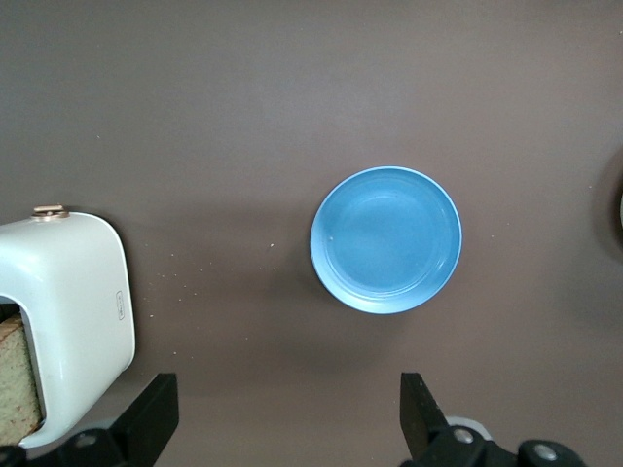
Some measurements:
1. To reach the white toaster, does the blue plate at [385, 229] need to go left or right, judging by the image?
Left.
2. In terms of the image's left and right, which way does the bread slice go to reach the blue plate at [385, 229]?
Right.
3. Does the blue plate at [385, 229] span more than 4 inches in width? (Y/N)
Y.
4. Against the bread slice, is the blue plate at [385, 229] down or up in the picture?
Up.
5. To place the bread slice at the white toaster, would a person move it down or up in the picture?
Up.
